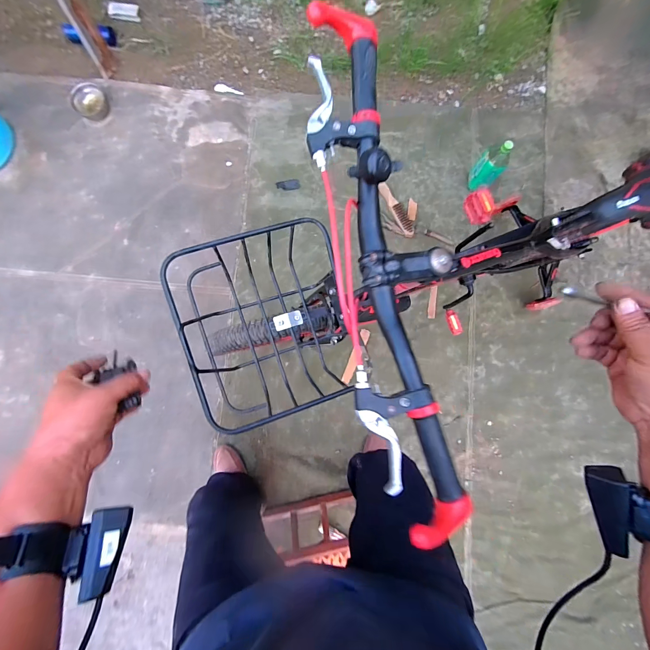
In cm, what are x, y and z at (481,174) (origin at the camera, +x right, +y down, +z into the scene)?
(55.5, -53.4, 111.6)

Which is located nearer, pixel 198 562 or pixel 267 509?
pixel 198 562

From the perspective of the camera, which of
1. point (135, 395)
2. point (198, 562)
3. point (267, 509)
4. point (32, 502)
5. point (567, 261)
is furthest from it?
point (567, 261)

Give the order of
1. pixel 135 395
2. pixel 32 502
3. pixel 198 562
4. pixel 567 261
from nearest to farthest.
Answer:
pixel 32 502, pixel 135 395, pixel 198 562, pixel 567 261

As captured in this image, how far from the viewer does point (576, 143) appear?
4.152 feet

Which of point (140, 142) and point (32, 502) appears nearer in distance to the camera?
point (32, 502)

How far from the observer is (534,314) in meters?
1.147

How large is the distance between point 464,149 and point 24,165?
164.6 centimetres

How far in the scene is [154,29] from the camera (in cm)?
120.4

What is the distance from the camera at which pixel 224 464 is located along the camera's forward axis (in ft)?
3.547

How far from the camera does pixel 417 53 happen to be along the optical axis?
1206 millimetres

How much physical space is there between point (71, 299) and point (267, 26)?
4.216ft

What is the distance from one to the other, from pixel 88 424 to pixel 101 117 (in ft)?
4.442

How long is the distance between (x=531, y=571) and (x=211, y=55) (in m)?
2.202

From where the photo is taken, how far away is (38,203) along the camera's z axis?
1164mm

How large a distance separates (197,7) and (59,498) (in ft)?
5.538

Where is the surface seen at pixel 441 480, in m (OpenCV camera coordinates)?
(0.118, 0.157, 0.318)

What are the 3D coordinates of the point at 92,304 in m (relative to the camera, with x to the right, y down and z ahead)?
(-0.860, -0.074, 1.164)

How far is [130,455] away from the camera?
3.599 ft

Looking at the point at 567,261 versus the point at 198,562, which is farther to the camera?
the point at 567,261

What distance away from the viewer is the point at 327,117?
0.342m

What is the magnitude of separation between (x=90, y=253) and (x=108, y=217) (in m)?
0.148

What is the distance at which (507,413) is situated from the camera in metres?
1.238
